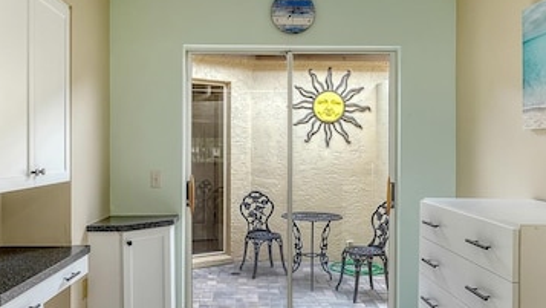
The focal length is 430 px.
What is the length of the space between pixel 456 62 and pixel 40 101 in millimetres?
2893

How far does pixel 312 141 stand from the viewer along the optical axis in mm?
3490

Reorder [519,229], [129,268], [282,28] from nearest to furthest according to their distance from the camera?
[519,229] → [129,268] → [282,28]

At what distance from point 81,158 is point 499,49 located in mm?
2676

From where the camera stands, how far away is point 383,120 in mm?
3493

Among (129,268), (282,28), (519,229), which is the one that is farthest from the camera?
(282,28)

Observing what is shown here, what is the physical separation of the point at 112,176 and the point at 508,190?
2691 millimetres

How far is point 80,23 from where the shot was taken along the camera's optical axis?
269cm

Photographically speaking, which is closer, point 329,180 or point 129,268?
point 129,268

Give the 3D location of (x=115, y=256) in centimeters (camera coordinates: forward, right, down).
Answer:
(281, -104, 67)

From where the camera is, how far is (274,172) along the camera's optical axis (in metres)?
3.53

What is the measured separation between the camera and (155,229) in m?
3.00

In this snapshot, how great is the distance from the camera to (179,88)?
10.9 feet

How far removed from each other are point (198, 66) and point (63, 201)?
5.01 ft

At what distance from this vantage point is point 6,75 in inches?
72.3

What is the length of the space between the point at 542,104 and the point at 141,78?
2.60 metres

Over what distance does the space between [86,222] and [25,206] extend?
394mm

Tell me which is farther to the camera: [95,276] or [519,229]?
[95,276]

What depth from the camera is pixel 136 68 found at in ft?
10.8

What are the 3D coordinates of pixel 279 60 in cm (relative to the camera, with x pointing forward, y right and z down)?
(349, 4, -75)

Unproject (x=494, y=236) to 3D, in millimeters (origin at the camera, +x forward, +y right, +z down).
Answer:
(1648, 818, 307)

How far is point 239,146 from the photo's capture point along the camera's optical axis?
3581mm

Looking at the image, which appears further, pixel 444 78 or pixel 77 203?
pixel 444 78
